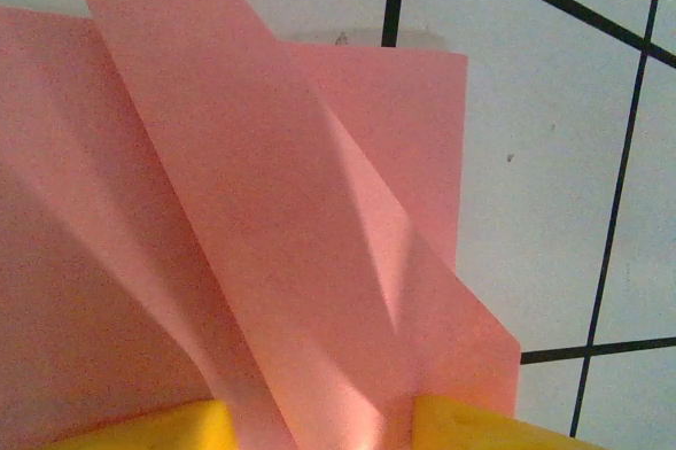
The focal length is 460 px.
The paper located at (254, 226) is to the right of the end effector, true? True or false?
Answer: false
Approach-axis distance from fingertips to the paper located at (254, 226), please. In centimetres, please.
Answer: 0.6
